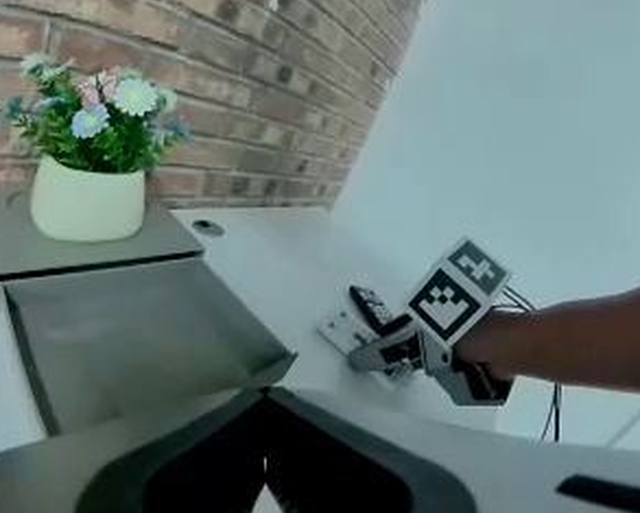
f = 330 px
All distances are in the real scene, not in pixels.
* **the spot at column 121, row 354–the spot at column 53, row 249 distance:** 126 mm
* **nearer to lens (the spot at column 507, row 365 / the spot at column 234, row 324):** the spot at column 507, row 365
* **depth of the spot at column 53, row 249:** 258 mm
